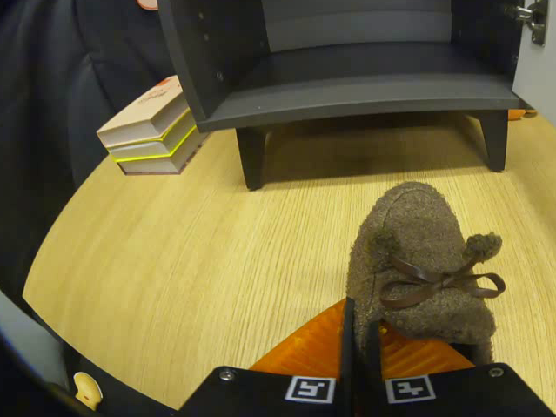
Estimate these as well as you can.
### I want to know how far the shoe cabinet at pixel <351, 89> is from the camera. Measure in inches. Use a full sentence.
The distance between the lens and the shoe cabinet at pixel <351, 89> is 9.8 inches.

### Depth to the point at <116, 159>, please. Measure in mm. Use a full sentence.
The camera is separated from the point at <116, 159> by 476 millimetres.

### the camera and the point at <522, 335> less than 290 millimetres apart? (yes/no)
Yes.

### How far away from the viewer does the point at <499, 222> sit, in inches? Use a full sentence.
The depth of the point at <499, 222> is 8.5 inches.

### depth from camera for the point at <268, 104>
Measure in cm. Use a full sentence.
The estimated depth of the point at <268, 104> from the camera is 26.5 centimetres.

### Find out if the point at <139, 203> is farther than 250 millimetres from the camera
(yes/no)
Yes.

